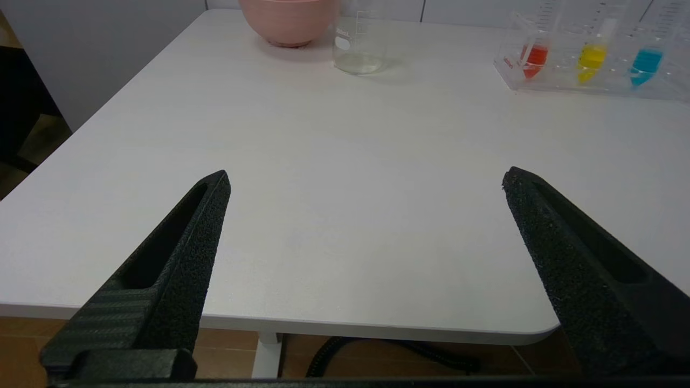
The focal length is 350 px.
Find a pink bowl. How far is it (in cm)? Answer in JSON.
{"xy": [291, 22], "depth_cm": 47.4}
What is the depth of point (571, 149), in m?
0.368
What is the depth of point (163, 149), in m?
0.334
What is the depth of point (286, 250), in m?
0.259
